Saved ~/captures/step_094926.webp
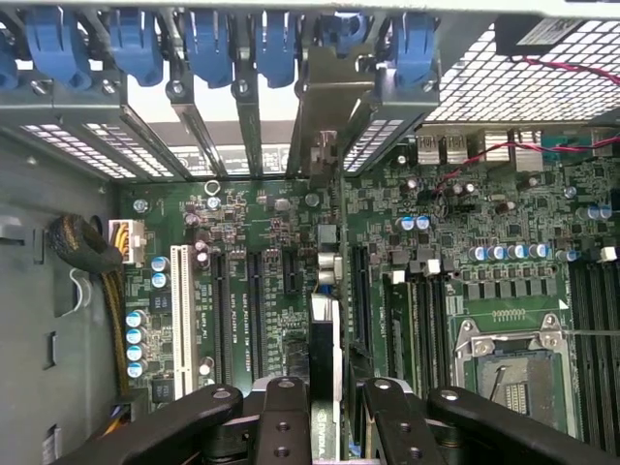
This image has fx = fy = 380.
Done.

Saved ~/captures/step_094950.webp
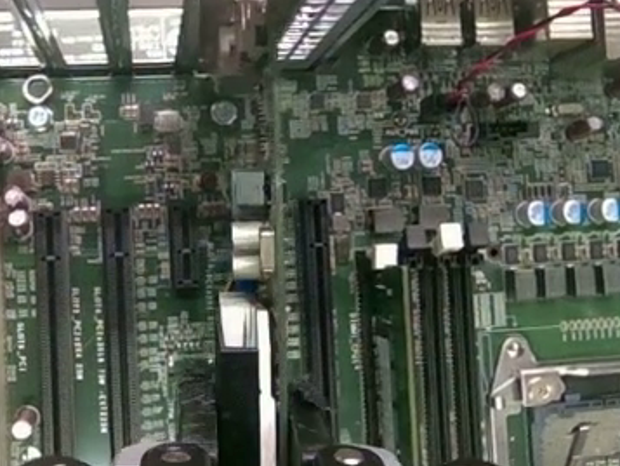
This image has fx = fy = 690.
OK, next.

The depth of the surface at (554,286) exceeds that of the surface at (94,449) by three centimetres.
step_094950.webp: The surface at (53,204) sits twenty-one centimetres from the camera.
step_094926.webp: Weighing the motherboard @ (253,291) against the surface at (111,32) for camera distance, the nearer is the surface at (111,32).
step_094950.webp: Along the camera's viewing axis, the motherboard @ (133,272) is twenty-one centimetres out.
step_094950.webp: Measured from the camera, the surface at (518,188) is twenty-four centimetres away.
